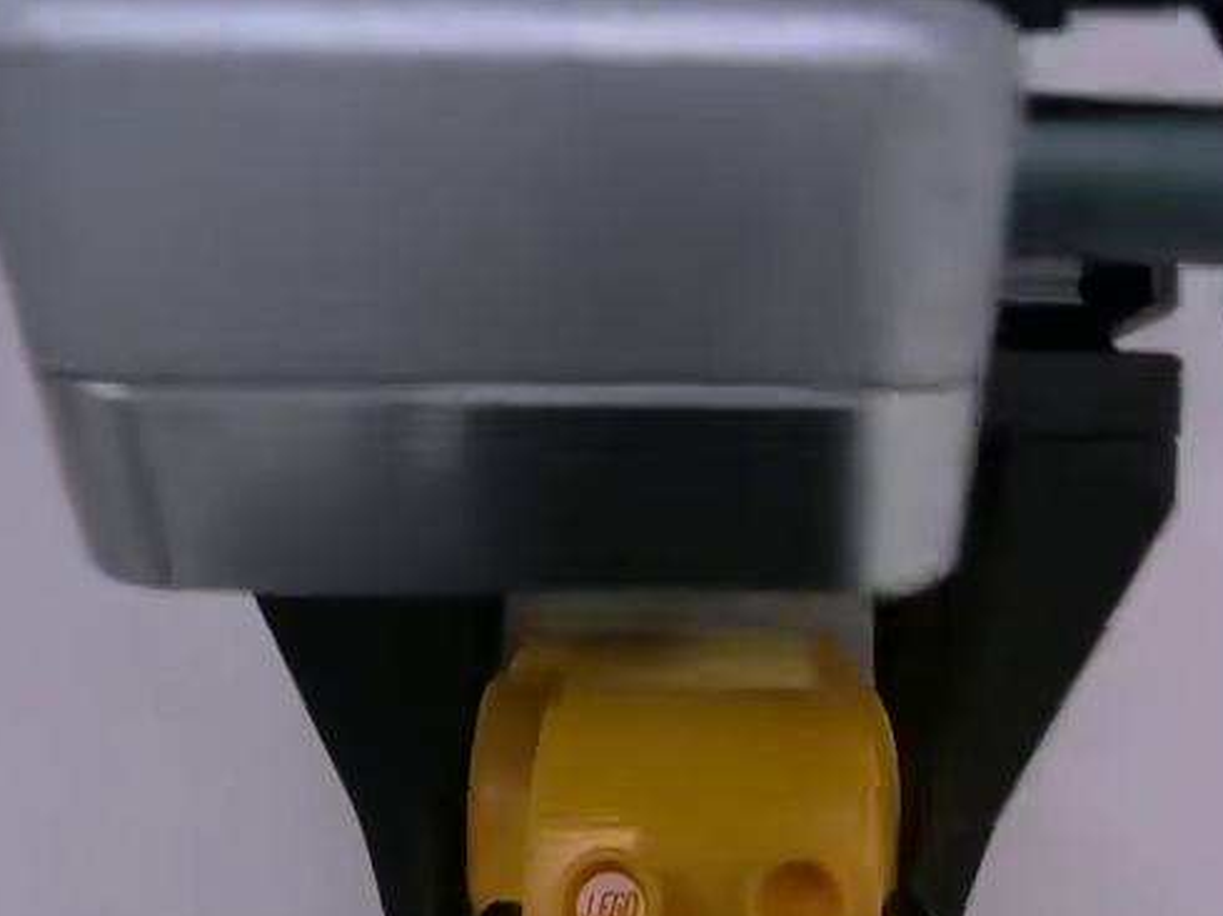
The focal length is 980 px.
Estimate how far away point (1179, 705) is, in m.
0.172
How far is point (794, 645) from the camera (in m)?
0.102
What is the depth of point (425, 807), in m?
0.115
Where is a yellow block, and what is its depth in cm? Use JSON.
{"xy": [685, 804], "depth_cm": 8.8}
